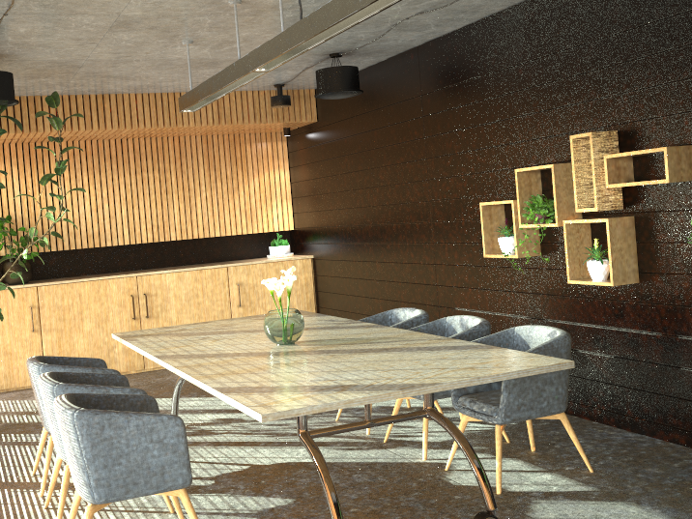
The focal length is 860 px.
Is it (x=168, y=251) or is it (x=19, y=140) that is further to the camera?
(x=168, y=251)

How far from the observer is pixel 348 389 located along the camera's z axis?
4447 millimetres

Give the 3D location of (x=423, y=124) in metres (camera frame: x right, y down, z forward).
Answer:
(0.80, -1.41, 8.93)

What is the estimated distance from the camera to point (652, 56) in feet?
20.0

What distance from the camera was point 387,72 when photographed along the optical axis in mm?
9514

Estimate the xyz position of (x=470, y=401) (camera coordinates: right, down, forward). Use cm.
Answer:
(83, 95, 587)

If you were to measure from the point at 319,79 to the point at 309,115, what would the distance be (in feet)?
8.04

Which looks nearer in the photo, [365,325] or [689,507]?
[689,507]

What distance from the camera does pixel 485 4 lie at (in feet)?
23.9

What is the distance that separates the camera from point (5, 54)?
743 cm

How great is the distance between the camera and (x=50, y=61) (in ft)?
26.0

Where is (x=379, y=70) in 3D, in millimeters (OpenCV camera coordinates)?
(375, -2142, 9664)

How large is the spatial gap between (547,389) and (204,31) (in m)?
4.11

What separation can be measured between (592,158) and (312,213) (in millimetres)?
5819

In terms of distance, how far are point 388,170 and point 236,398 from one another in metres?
5.69

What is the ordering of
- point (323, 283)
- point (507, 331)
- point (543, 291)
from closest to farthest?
1. point (507, 331)
2. point (543, 291)
3. point (323, 283)

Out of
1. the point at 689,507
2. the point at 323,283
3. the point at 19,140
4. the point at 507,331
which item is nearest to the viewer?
the point at 689,507

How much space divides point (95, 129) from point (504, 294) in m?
5.26

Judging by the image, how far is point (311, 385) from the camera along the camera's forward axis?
4612 mm

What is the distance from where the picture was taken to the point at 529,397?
18.3 feet

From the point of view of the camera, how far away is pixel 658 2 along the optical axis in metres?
6.01

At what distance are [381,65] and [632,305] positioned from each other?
4.33m

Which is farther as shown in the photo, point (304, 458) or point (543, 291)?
point (543, 291)
